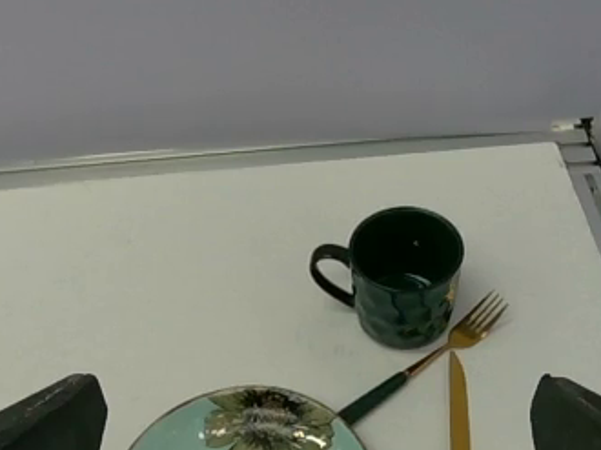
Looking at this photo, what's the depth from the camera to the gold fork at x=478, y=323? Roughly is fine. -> The camera is separated from the gold fork at x=478, y=323 by 0.60 meters.
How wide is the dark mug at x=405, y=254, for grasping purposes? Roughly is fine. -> The true width of the dark mug at x=405, y=254 is 0.10 meters.
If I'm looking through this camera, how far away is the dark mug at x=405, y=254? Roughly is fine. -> Measured from the camera, the dark mug at x=405, y=254 is 0.60 meters away.
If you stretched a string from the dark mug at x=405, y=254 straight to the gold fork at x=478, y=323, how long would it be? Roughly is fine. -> Measured in 3D, the distance from the dark mug at x=405, y=254 to the gold fork at x=478, y=323 is 0.08 meters.
